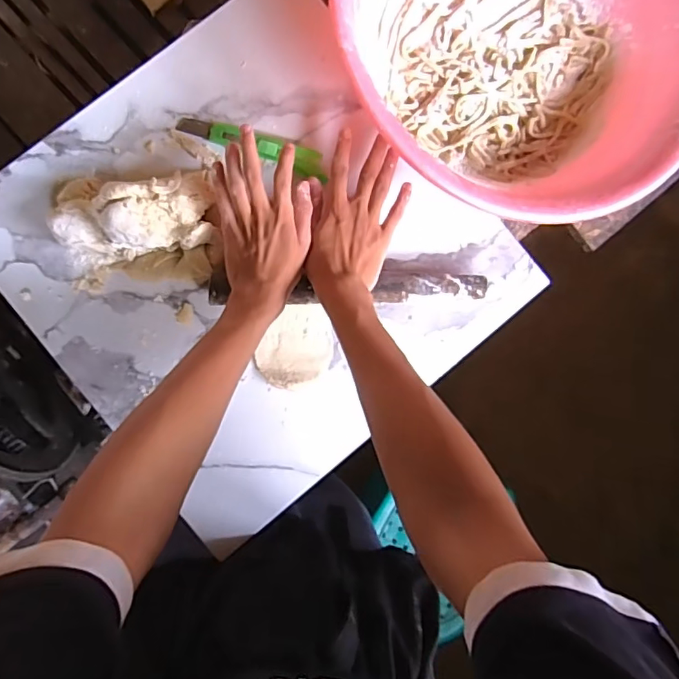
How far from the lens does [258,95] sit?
0.555 meters

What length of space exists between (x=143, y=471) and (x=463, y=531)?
0.206 m

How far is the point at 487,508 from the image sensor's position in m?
0.350

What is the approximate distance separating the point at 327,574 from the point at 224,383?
256mm

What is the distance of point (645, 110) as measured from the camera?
565 millimetres

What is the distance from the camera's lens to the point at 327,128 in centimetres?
56.7

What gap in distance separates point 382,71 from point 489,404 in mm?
1082

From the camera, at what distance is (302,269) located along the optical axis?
20.87 inches

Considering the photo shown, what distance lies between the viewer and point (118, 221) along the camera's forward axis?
19.19 inches

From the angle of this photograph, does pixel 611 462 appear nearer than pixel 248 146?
No

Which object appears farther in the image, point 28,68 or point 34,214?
point 28,68

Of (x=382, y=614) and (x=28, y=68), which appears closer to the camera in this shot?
(x=382, y=614)

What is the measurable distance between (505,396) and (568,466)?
25.2cm

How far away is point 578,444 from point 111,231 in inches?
55.02

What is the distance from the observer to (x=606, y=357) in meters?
1.533

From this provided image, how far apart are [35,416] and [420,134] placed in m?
0.549

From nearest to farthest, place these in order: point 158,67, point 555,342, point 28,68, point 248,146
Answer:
point 248,146 < point 158,67 < point 28,68 < point 555,342

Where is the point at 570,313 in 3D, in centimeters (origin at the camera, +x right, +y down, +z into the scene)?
(64.5, -8.5, 148.6)

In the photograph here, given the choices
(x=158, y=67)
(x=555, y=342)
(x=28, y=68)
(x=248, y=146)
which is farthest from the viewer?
(x=555, y=342)

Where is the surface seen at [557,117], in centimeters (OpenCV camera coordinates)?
(26.2, -27.0, 60.2)

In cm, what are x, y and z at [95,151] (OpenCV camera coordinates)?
(-27.6, -21.3, 54.1)

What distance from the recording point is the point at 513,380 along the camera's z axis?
4.845ft

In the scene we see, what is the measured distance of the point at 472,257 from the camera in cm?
60.8
